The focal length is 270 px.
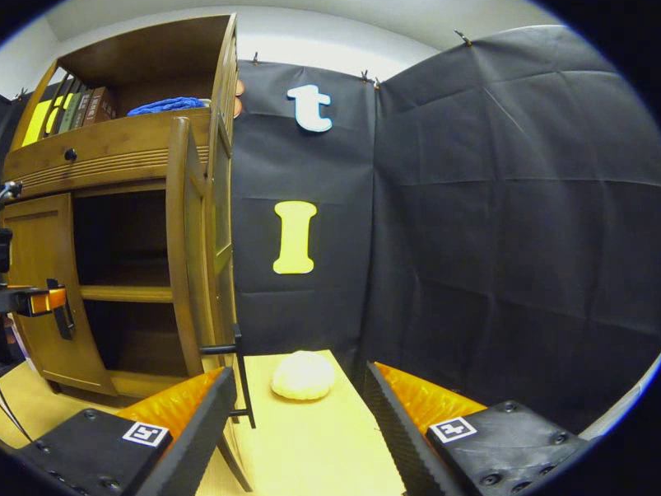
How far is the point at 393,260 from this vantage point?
371 mm

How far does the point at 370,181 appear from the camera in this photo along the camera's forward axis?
398 mm

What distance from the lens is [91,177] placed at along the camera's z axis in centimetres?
10.4

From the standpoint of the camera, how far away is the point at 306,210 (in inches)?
14.06

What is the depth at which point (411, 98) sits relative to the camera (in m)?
0.326

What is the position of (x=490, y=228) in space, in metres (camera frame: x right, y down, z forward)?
(0.169, -0.023, 0.242)

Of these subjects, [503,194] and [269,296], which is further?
[269,296]

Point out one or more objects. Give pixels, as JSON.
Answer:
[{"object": "pale wooden desk", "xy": [310, 443]}]

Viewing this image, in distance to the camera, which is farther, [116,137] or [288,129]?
[288,129]

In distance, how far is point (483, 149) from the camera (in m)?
0.238

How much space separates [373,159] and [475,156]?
0.182 meters

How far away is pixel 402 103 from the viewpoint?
346mm

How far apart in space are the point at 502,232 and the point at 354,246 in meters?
0.214

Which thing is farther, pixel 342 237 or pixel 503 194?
pixel 342 237

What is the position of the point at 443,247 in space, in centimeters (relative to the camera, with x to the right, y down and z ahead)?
(13.7, -0.1, 30.1)

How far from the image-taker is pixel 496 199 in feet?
0.763

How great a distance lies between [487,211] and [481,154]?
0.236 feet

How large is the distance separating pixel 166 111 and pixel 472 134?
298mm
